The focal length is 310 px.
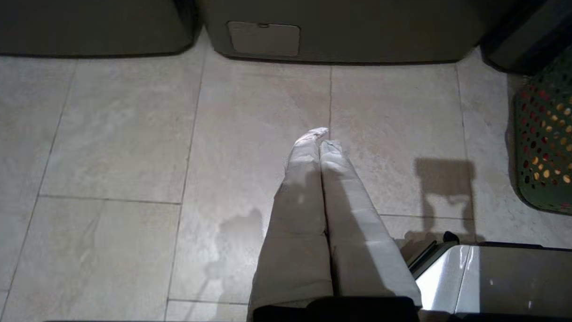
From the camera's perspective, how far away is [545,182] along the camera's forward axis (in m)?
0.610

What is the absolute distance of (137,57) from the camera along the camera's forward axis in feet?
2.613

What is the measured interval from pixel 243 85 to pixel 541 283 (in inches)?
27.13

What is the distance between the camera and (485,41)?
0.792 meters

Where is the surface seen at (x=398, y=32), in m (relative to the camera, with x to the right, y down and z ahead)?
(0.246, -0.283, 0.670)

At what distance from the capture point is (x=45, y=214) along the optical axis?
2.242 ft

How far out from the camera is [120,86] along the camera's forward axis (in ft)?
2.536

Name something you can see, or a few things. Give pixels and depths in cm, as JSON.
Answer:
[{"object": "basket", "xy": [553, 132], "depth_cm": 60.1}]

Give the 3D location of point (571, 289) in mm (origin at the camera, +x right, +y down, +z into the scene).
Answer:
(380, 171, 399)

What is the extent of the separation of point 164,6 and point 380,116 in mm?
551

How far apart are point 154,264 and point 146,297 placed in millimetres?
67

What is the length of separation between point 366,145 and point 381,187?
105 millimetres

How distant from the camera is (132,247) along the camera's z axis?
0.664 meters

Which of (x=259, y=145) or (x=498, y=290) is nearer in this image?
(x=498, y=290)

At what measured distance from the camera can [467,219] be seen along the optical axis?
0.685 m

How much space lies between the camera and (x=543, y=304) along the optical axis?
0.409 meters
